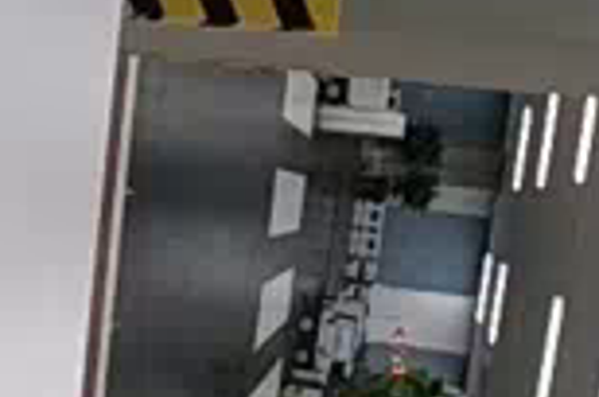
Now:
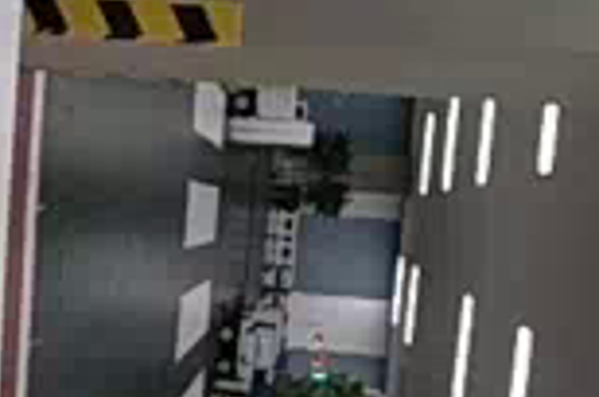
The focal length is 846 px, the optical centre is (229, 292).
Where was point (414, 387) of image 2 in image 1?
[495, 387]
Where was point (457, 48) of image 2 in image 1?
[568, 43]
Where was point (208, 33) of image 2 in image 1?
[305, 21]
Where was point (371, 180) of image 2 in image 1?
[462, 175]
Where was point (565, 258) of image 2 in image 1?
out of view
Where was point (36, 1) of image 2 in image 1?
out of view
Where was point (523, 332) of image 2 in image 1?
out of view
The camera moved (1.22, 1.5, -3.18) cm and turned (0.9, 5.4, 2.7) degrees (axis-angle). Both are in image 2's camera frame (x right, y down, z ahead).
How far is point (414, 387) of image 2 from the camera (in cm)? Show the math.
Match in image 1: (495, 387)
Lens distortion: small
Corrected for the turn = (495, 387) rotated by (-0.9, -5.4, -2.7) degrees = (414, 387)
Parallax in x = 414 - 414 = 0 px, too small to triangulate
Depth ≈ 900.2 cm
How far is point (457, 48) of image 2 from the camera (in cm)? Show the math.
Match in image 1: (568, 43)
Lens distortion: small
Corrected for the turn = (568, 43) rotated by (-0.9, -5.4, -2.7) degrees = (466, 52)
Parallax in x = 466 - 457 = 9 px, too small to triangulate
Depth ≈ 200.8 cm
